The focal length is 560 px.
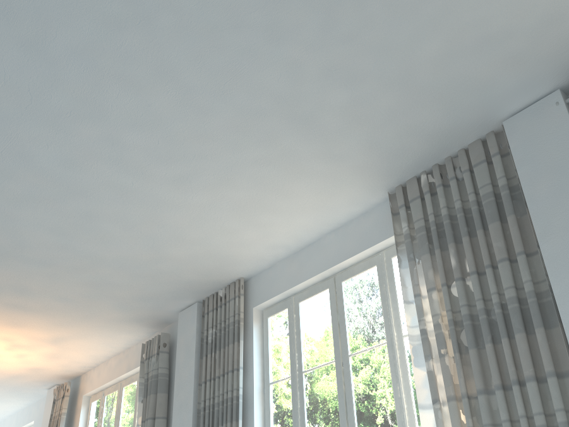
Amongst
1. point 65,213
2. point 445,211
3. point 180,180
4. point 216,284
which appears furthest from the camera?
point 216,284

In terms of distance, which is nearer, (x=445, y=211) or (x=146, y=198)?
(x=445, y=211)

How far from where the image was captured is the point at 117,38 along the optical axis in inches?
111

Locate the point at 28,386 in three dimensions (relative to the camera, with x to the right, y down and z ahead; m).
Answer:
(-3.85, 2.61, 8.49)

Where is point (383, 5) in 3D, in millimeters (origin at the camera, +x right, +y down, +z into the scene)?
(476, -1004, 2703)

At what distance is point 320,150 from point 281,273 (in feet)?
5.47

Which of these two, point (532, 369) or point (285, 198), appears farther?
point (285, 198)

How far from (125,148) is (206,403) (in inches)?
106

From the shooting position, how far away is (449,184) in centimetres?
378

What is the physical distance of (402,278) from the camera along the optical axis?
3.80 m

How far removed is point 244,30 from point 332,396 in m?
2.75

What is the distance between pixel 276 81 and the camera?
312cm

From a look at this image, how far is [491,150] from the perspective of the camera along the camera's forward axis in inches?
139

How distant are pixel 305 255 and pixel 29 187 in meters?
2.22

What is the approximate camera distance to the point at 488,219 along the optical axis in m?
3.37

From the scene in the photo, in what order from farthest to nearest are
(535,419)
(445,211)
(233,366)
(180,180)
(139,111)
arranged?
(233,366) → (180,180) → (445,211) → (139,111) → (535,419)

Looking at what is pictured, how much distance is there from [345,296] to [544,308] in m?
1.72

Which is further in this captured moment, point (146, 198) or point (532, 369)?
point (146, 198)

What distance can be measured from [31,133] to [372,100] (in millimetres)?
2067

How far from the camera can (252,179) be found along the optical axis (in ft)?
12.9

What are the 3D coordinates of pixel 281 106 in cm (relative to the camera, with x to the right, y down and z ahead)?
(-1, -63, 330)

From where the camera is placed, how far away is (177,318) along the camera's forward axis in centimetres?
625

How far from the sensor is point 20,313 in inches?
234
